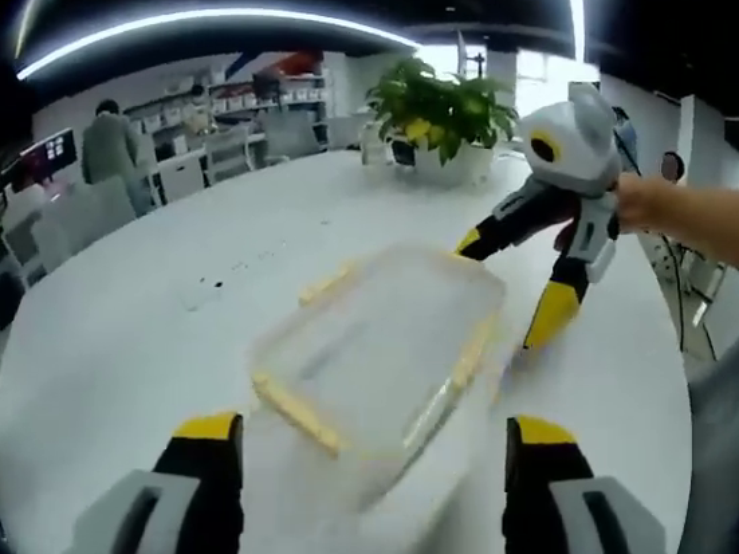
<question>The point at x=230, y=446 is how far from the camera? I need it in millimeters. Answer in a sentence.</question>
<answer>From the viewpoint of this photo, the point at x=230, y=446 is 75 mm away.</answer>
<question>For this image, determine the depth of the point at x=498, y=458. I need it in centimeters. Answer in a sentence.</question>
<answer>The z-distance from the camera to the point at x=498, y=458 is 15.3 cm.</answer>
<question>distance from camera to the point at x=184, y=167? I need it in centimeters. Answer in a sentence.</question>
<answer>Relative to the camera, the point at x=184, y=167 sits at a depth of 210.1 cm.</answer>
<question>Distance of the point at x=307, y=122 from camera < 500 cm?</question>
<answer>Yes.</answer>
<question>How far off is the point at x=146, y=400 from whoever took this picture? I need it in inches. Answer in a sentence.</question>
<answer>From the viewpoint of this photo, the point at x=146, y=400 is 7.2 in away.</answer>
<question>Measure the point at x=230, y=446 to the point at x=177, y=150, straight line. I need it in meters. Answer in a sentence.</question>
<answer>The actual distance between the point at x=230, y=446 and the point at x=177, y=150 is close to 5.215 m.</answer>
